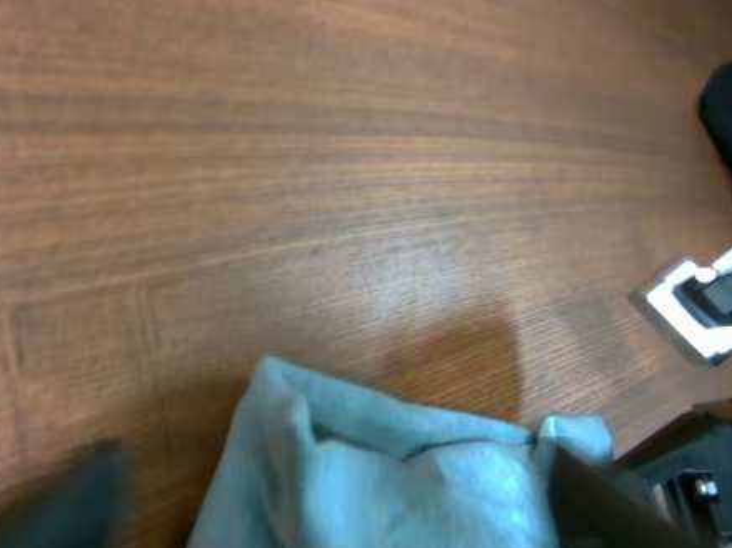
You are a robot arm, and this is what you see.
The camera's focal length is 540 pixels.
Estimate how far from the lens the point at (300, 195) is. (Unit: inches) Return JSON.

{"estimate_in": 8.0}

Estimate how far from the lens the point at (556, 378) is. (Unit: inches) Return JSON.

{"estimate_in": 10.8}

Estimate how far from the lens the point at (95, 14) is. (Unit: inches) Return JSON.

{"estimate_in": 6.7}

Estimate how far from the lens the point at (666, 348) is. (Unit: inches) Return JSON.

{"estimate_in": 14.1}

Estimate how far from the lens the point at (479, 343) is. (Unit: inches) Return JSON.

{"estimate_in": 9.7}

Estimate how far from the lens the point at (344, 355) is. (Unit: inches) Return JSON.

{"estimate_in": 7.8}

